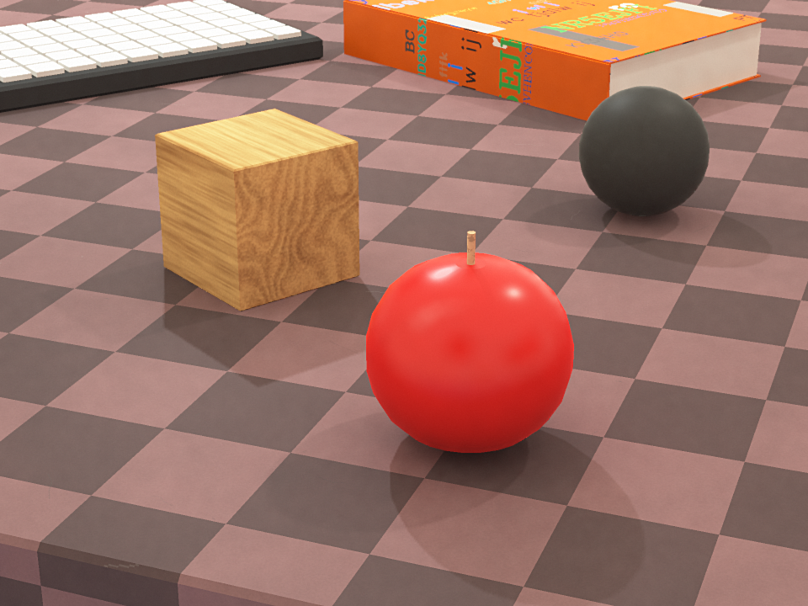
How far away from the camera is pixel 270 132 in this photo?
59.7 cm

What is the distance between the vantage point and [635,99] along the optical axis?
649mm

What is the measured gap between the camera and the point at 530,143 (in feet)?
2.530

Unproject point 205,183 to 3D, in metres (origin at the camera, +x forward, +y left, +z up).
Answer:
(0.574, 0.075, 0.045)

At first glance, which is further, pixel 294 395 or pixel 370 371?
pixel 294 395

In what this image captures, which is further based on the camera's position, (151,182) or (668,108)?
(151,182)

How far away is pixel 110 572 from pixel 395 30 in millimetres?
534

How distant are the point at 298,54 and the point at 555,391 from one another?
498 millimetres

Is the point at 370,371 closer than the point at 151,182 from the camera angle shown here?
Yes

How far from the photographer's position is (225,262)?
57.7 centimetres

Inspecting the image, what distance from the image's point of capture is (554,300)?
1.526 ft

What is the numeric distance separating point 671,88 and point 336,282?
308mm

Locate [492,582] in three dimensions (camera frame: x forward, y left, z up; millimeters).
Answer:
(413, -24, -76)

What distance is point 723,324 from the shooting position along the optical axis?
0.568 metres

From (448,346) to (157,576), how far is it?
10.5cm

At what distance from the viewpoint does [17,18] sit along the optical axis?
3.352 ft

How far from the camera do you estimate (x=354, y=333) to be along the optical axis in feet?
1.839

